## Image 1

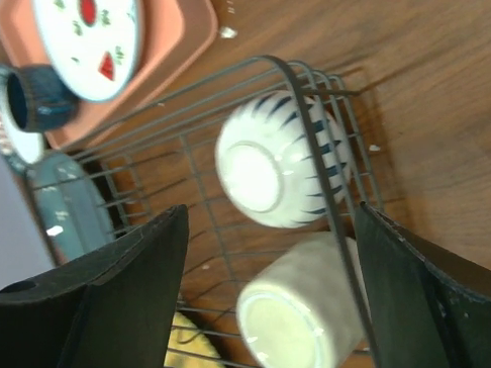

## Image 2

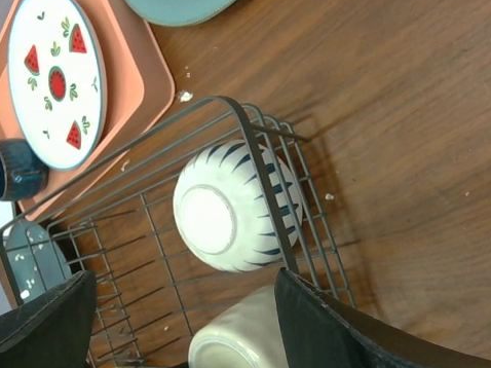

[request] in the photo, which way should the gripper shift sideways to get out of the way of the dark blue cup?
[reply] Right.
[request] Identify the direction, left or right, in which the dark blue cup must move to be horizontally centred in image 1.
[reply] Right.
